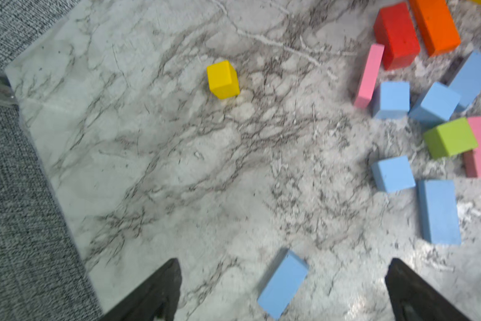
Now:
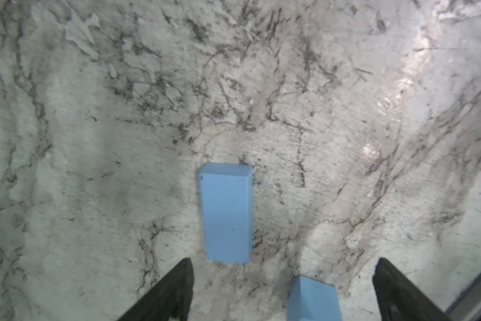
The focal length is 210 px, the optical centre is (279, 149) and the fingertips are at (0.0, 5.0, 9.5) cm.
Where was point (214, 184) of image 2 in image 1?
[287, 264]
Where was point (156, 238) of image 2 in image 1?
[230, 267]
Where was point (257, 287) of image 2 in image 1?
out of view
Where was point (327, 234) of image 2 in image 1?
out of view
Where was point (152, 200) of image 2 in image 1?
[247, 246]
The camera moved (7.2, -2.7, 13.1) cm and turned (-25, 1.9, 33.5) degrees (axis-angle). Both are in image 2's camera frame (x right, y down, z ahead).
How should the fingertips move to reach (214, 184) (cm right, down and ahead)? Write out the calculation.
In image 1: (287, 264)
Lens distortion: small
Corrected for the turn = (287, 264) rotated by (25, -1.9, -33.5) degrees = (310, 149)
Shift in x = 310 - 214 = 96 px
Pixels from centre = 310 - 279 = 31 px
Depth = (focal length * move right - pixels from centre * move ahead) / shift = (210 * 7.2 - 31 * 13.1) / 96 = (1512 - 406.1) / 96 = 1105.9 / 96 = 11.5 cm
Right of the camera = (x - centre x) * depth / focal length = (214 - 279) * 11.5 / 210 = -3.6 cm
Down from the camera = (y - centre y) * depth / focal length = (184 - 149) * 11.5 / 210 = 1.9 cm
Offset = (right, down, depth) - fingertips = (-3.6, 1.9, 11.5) - (0.0, 5.0, 9.5) = (-3.6, -3.1, 2.0) cm
If I closed now, would that point be between the fingertips? no
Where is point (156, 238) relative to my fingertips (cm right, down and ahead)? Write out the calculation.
In image 1: (230, 267)
Lens distortion: small
Corrected for the turn = (230, 267) rotated by (25, -1.9, -33.5) degrees = (270, 177)
Shift in x = 270 - 156 = 114 px
Pixels from centre = 270 - 279 = -9 px
Depth = (focal length * move right - pixels from centre * move ahead) / shift = (210 * 7.2 - (-9) * 13.1) / 114 = (1512 - (-117.9)) / 114 = 1629.9 / 114 = 14.3 cm
Right of the camera ≈ -8.5 cm
Down from the camera ≈ 5.7 cm
Offset = (right, down, depth) - fingertips = (-8.5, 5.7, 14.3) - (0.0, 5.0, 9.5) = (-8.5, 0.7, 4.8) cm
If I closed now, would that point be between the fingertips? no
